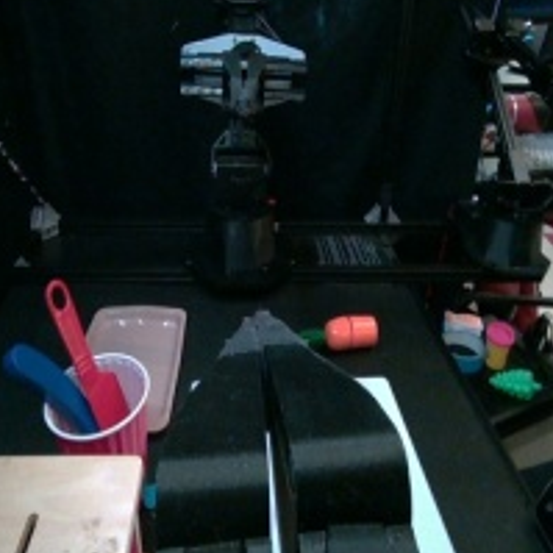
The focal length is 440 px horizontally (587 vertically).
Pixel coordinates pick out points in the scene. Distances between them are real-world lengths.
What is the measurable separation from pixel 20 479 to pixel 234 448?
0.314 metres

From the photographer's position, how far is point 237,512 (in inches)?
2.81

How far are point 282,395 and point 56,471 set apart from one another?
0.298 meters

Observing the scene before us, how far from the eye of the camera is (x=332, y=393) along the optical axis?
0.304 ft

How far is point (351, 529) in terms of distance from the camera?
0.239 feet

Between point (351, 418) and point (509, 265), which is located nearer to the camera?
point (351, 418)

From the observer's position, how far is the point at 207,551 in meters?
0.070

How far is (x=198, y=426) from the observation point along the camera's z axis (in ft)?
0.269

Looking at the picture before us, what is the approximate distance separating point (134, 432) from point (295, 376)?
33.4cm

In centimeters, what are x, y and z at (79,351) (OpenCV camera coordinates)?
(-17.6, 5.0, 37.5)

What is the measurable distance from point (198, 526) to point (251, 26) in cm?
60.6

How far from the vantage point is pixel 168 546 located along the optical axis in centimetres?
7.0

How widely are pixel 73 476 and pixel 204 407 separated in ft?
0.940

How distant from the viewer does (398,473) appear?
74 mm

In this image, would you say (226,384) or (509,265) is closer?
(226,384)

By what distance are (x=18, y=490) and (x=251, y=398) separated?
30.2cm

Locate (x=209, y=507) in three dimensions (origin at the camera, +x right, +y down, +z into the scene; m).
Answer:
(-0.011, 0.028, 0.070)

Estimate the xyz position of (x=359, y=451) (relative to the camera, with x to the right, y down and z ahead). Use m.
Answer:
(0.014, 0.022, 0.076)

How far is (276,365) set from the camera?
111 millimetres

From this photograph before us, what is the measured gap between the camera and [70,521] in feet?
0.970
